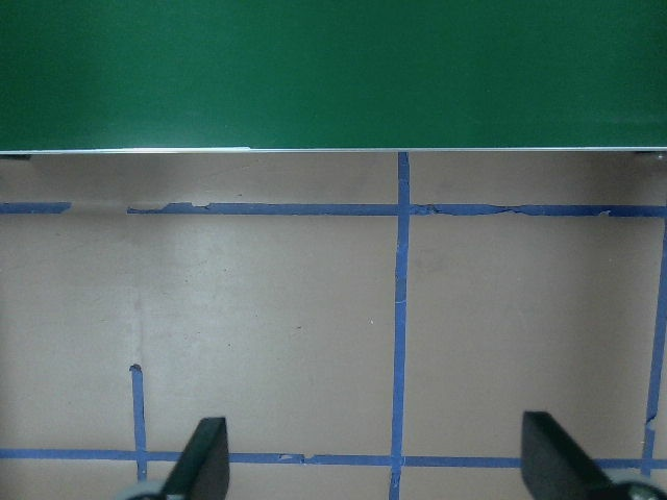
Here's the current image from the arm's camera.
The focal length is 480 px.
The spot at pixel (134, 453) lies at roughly 18.4 inches from the camera.
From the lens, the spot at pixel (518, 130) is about 13.8 inches away.
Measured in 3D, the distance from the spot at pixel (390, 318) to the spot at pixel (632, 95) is 10.2 inches.
